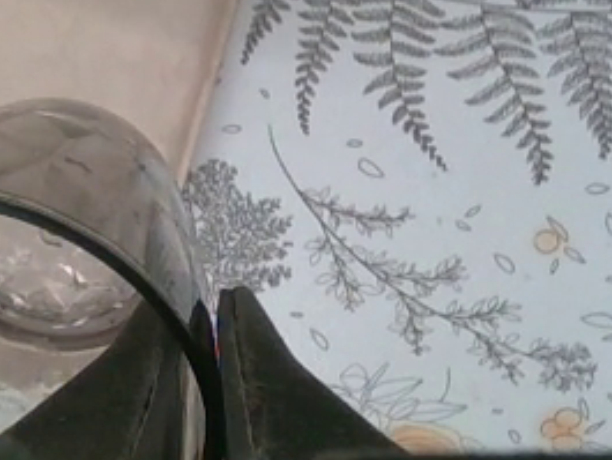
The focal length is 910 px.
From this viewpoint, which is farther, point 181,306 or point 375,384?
point 375,384

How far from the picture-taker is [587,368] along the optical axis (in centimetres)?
30.1

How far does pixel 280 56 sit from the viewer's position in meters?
0.267

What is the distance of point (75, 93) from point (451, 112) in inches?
4.44

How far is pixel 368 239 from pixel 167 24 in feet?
0.296

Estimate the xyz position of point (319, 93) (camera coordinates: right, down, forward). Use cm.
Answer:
(0.4, -4.1, 27.1)

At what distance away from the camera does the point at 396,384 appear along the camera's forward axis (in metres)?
0.304

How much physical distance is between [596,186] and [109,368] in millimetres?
211

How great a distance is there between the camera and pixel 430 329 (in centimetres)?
29.7

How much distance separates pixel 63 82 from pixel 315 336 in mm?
114

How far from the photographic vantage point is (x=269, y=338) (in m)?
0.118

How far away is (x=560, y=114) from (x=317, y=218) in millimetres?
78

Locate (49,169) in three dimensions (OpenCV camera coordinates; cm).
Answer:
(-4.0, -0.9, 13.8)

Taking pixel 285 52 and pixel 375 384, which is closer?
pixel 285 52

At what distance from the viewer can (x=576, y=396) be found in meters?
0.305

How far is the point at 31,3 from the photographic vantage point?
259mm

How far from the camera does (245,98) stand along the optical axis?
0.891ft

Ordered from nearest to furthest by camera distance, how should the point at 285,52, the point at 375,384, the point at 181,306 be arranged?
the point at 181,306 < the point at 285,52 < the point at 375,384

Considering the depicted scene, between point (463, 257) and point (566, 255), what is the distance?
3.1 centimetres

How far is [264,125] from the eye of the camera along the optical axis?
0.275 meters

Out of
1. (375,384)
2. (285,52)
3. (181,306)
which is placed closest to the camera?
(181,306)

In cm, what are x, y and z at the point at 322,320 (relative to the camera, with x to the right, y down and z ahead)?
(0.5, 2.9, 29.6)
